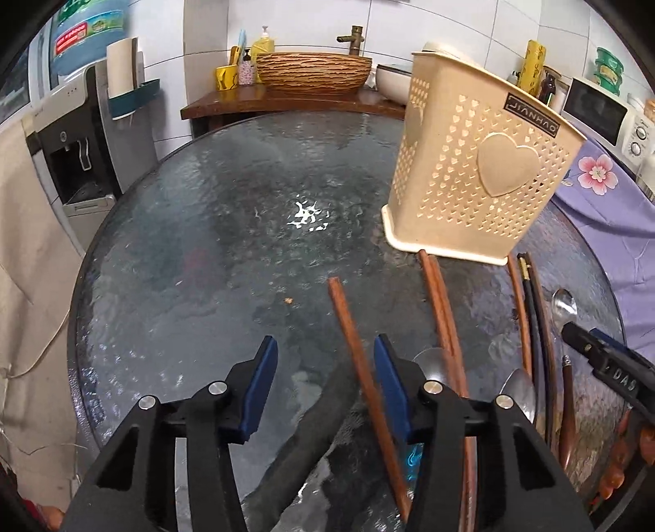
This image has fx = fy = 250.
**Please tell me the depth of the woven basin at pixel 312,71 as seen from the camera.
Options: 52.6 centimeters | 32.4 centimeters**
52.6 centimeters

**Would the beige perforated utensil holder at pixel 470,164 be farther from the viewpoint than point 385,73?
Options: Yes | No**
No

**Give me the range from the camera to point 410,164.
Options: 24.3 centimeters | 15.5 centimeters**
15.5 centimeters

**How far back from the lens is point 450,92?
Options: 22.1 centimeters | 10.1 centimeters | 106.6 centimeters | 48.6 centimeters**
10.1 centimeters

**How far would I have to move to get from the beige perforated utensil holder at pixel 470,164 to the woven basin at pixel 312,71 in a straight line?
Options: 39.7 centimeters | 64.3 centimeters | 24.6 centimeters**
64.3 centimeters

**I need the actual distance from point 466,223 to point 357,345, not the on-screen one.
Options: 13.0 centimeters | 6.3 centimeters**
13.0 centimeters

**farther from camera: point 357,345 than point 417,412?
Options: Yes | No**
Yes

